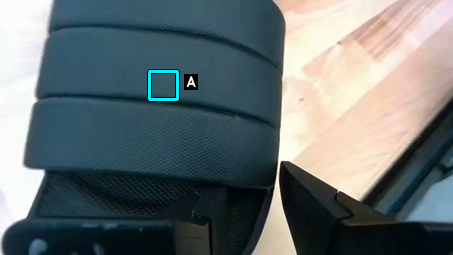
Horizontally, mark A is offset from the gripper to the left.
